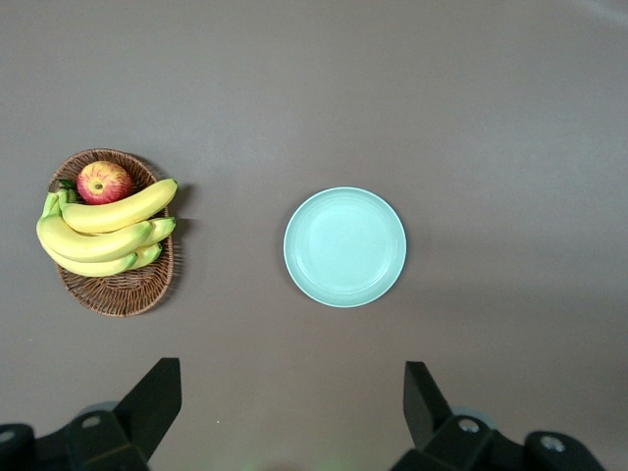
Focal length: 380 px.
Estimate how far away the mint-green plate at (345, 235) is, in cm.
62.5
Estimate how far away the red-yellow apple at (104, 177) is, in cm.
57.9
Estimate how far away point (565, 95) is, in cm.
59.8
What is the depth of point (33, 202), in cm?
65.2
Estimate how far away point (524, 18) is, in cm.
58.5
